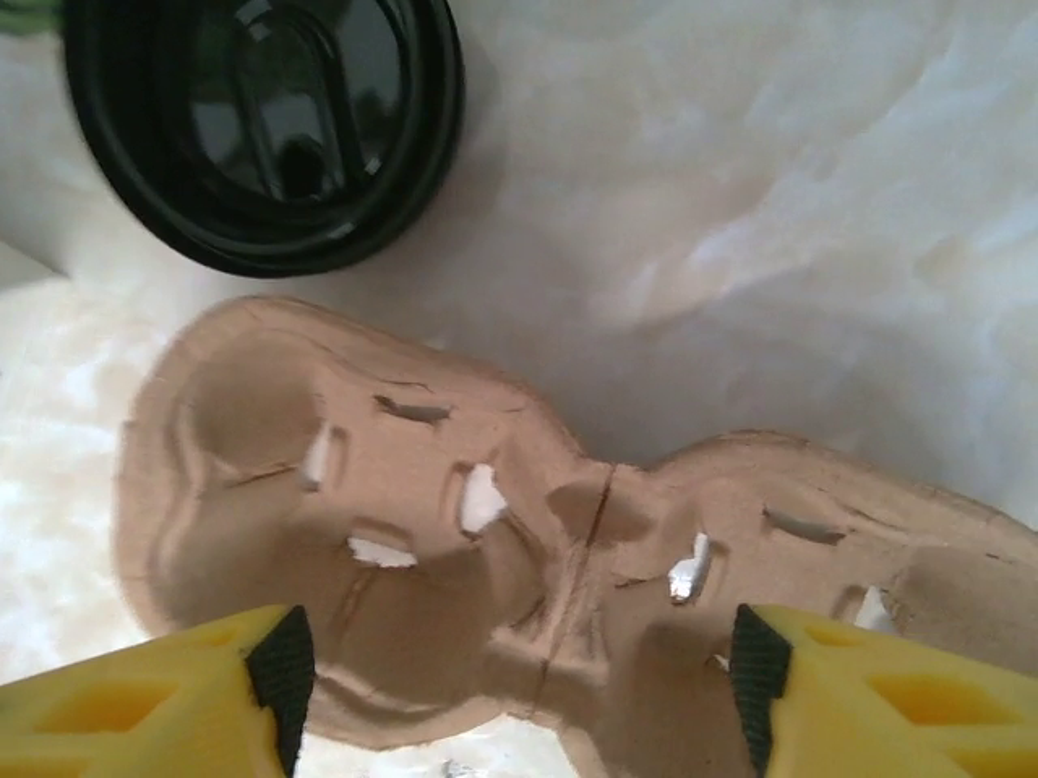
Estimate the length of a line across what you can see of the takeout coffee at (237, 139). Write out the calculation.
Actual span ≈ 8.6 cm
Opposite edges: (85, 139), (459, 139)
Apparent span = 459 − 85 = 374 px
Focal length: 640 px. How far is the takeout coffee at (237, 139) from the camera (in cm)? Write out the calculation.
Depth = focal length × actual span / apparent span = 640 × 8.6 / 374 = 14.7 cm
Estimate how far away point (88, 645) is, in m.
0.222
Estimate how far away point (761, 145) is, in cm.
15.7
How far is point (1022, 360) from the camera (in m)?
0.156
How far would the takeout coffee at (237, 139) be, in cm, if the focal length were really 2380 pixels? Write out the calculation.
Depth = focal length × actual span / apparent span = 2380 × 8.6 / 374 = 54.7 cm
